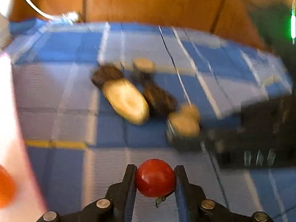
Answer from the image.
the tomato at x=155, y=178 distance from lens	4in
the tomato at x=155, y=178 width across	1in
